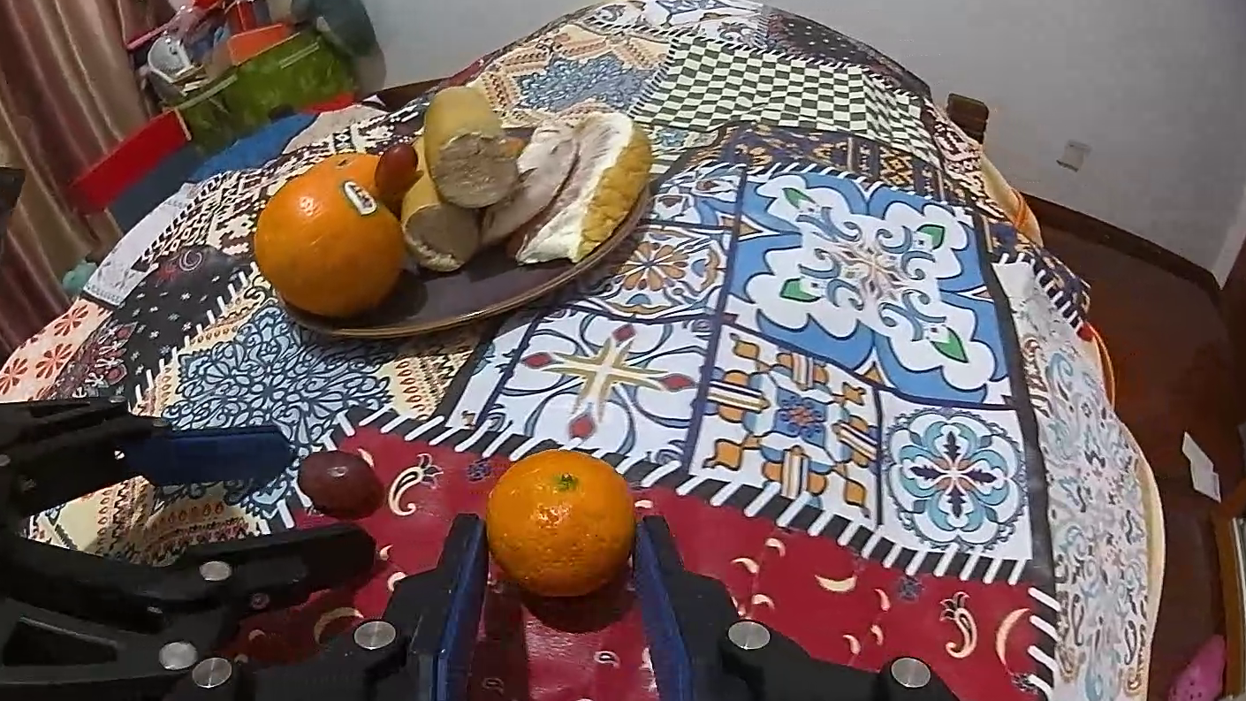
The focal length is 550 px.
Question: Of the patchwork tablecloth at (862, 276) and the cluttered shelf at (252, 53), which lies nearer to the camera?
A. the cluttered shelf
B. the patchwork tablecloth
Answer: B

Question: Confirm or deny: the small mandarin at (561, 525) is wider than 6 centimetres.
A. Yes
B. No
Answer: B

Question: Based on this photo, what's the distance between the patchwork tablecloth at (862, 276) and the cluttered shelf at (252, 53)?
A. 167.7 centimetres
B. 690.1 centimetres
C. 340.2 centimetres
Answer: A

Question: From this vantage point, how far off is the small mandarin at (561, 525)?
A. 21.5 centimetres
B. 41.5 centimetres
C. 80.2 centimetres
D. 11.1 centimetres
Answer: D

